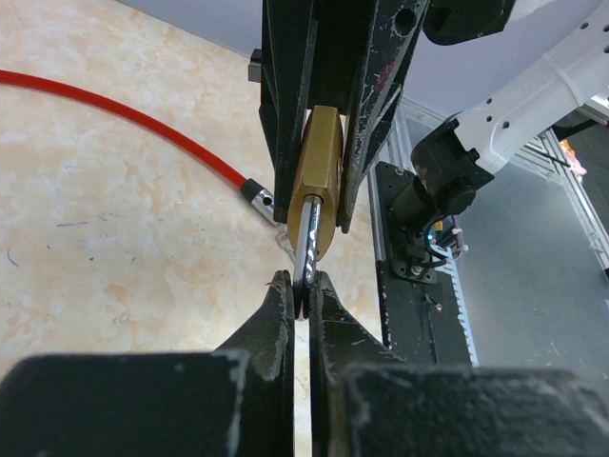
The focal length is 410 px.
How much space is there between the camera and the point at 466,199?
48.3 centimetres

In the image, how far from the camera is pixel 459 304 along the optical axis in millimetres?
535

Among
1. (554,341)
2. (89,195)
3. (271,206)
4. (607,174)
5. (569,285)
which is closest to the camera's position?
(89,195)

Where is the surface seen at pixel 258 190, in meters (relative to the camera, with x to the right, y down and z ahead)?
(-0.052, -0.042, 0.465)

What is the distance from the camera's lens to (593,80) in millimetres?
381

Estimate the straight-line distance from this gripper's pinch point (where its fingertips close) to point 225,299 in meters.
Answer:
0.265

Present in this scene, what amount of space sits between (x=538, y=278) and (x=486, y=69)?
376mm

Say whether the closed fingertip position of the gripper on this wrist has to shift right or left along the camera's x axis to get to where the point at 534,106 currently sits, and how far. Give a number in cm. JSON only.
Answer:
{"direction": "right", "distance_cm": 23.0}

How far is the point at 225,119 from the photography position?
1.764ft

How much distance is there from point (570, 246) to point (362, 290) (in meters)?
0.512

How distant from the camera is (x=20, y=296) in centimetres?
32.0

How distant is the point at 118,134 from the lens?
0.447 m

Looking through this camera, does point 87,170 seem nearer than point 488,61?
Yes

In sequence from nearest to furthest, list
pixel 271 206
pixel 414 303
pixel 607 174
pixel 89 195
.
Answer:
pixel 89 195 < pixel 271 206 < pixel 414 303 < pixel 607 174

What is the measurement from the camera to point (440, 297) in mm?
524

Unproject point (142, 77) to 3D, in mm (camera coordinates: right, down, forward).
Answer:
(-203, -189, 512)

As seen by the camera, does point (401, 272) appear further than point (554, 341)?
No

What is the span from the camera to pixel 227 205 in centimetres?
46.2

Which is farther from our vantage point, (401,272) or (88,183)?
(401,272)

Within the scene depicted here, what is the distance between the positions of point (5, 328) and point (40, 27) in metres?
0.372

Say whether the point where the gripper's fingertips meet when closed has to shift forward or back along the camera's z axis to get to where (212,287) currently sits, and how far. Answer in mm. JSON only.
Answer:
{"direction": "forward", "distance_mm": 249}

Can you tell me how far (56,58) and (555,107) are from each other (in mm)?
541

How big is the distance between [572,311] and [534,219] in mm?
186

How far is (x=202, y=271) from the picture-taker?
402 mm

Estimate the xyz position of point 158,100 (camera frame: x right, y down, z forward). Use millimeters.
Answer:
(-179, -157, 502)

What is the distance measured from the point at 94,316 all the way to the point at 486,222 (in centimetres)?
59.0

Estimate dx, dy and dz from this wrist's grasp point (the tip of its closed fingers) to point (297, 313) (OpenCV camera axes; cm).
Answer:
(-0.2, 0.2, -4.7)
